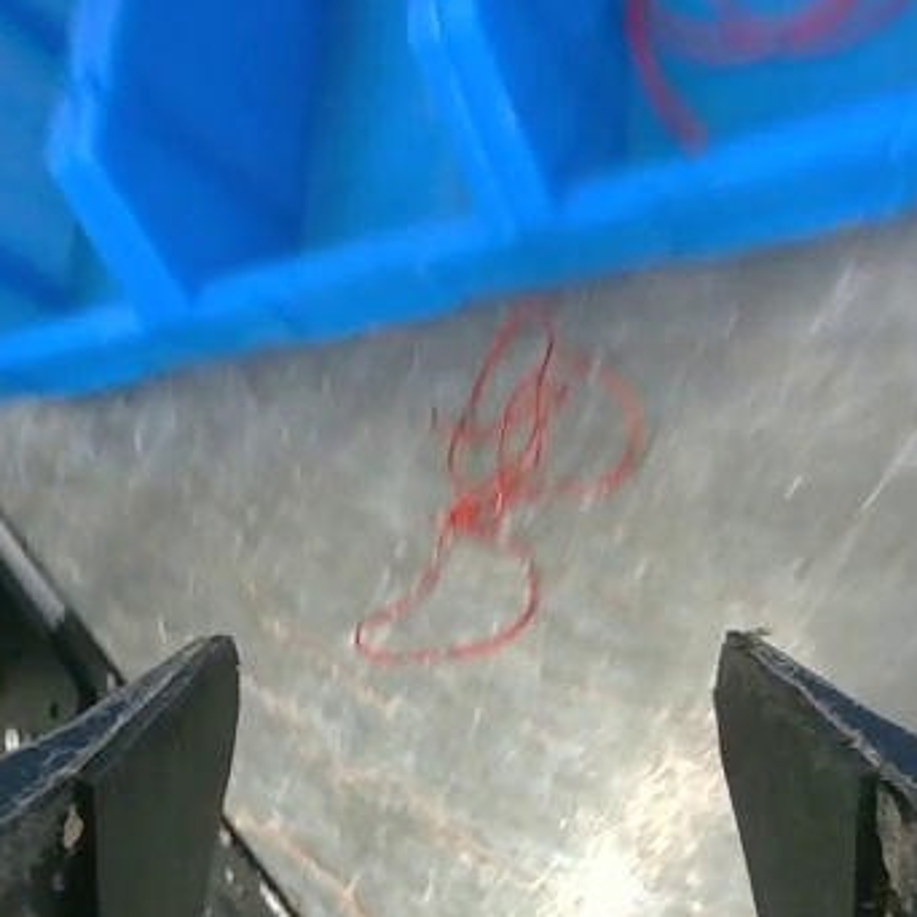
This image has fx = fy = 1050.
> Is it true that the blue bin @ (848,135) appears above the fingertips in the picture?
yes
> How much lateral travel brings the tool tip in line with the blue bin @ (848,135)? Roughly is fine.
4 inches right
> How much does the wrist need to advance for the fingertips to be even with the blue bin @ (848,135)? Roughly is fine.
7 inches
